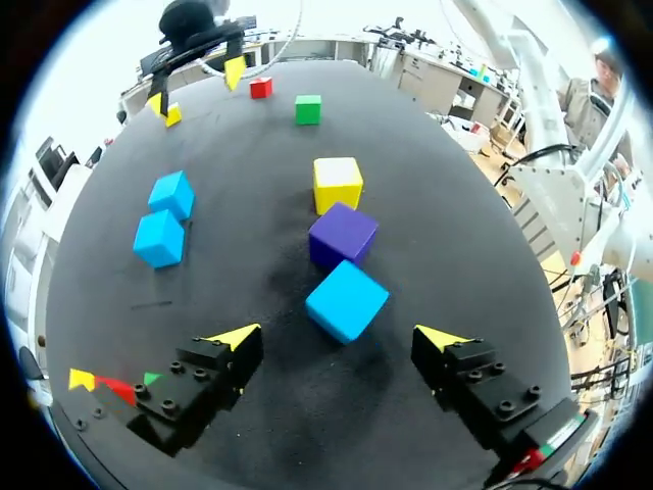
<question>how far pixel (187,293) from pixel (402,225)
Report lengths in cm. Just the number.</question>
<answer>17.1</answer>
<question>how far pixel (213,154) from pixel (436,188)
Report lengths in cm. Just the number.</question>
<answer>24.3</answer>
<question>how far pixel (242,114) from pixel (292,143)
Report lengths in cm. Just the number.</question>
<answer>12.7</answer>
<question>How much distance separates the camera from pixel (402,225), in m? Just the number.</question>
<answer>0.164</answer>
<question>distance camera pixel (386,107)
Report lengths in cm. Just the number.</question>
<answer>28.2</answer>
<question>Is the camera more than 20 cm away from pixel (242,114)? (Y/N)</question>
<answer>Y.</answer>
